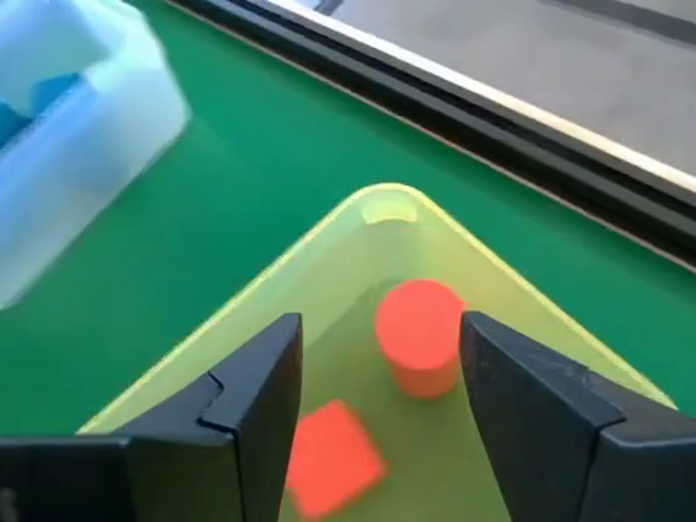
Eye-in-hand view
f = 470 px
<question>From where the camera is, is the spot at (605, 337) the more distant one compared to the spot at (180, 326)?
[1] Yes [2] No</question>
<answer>2</answer>
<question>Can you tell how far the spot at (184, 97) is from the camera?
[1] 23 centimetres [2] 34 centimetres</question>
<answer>2</answer>
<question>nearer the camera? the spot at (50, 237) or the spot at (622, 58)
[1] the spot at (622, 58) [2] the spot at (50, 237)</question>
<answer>2</answer>
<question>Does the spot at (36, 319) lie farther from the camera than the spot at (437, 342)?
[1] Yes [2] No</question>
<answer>1</answer>
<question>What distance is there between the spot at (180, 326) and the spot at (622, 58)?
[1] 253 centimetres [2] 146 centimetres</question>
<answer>2</answer>
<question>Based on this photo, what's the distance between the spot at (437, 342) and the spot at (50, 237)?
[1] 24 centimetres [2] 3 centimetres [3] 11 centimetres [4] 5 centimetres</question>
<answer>1</answer>
